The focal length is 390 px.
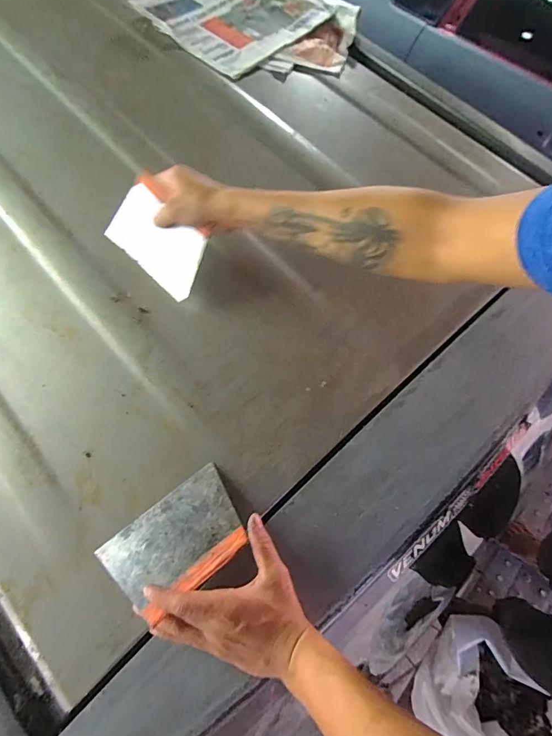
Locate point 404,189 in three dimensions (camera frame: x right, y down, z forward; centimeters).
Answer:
(12.0, -16.6, 36.8)

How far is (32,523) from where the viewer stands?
0.438 meters

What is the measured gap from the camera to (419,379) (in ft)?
1.668

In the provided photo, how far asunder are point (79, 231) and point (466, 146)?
2.165 ft

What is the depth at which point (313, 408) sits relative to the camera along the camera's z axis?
48.6cm

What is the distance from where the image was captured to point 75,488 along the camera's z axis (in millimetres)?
452

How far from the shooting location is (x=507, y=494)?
1.014 m

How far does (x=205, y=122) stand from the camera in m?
0.670

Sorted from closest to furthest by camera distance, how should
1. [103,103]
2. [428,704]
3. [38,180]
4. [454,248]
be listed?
[454,248] < [38,180] < [103,103] < [428,704]

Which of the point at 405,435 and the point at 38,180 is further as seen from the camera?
the point at 38,180

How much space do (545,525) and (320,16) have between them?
144.6cm

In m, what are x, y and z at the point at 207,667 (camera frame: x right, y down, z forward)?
(-0.069, 0.300, 0.395)

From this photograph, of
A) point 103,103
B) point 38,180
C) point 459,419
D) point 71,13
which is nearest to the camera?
point 459,419

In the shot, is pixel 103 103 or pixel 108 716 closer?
pixel 108 716

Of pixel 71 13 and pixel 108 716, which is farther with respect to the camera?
pixel 71 13

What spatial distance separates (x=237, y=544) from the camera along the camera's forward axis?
396 millimetres

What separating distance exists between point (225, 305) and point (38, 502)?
1.063ft

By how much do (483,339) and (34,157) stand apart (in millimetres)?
737

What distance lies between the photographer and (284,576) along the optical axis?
15.17 inches

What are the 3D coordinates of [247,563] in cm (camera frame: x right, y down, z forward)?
(-3.1, 20.8, 42.0)

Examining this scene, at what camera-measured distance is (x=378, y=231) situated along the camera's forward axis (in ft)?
1.216

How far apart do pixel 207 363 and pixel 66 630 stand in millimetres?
318

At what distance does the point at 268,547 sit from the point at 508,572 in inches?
42.65
